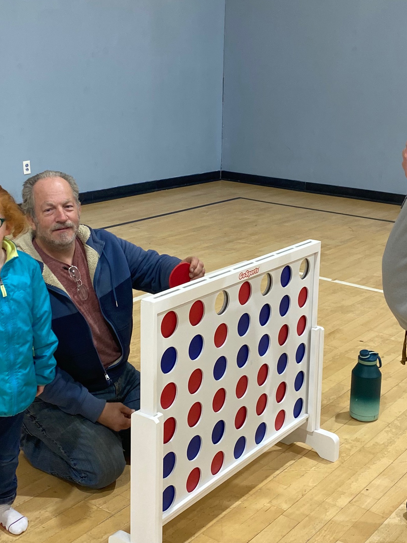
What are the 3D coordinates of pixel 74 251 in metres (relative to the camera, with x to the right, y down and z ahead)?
(-0.39, -0.06, 2.22)

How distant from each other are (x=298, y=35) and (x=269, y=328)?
5698 millimetres

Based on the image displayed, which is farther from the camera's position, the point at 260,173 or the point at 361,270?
the point at 260,173

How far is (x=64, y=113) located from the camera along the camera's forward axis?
6.27 meters

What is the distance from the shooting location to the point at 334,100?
281 inches

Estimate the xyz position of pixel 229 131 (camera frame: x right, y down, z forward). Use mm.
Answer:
(288, -1560, 8045)

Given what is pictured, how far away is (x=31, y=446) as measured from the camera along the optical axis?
238 centimetres

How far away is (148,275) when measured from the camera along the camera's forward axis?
7.71 ft

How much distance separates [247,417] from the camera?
2183 millimetres

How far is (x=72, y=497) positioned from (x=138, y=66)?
17.5 feet

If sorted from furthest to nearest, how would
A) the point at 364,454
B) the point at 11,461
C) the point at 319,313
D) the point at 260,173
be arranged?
the point at 260,173 → the point at 319,313 → the point at 364,454 → the point at 11,461

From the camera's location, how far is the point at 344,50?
6971 mm

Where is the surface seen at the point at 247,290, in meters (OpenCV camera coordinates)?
(0.12, 0.05, 2.07)

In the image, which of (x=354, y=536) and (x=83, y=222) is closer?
(x=354, y=536)

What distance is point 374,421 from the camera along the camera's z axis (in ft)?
9.03

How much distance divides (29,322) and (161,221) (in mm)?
4180

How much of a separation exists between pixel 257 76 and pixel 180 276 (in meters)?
5.85

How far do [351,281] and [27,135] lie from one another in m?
3.06

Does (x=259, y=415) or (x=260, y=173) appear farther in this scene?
(x=260, y=173)

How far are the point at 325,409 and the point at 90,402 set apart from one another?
1.05 metres

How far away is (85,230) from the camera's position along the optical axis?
224 cm

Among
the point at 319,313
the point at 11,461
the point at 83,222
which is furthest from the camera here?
the point at 83,222

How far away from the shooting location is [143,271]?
2.35 metres
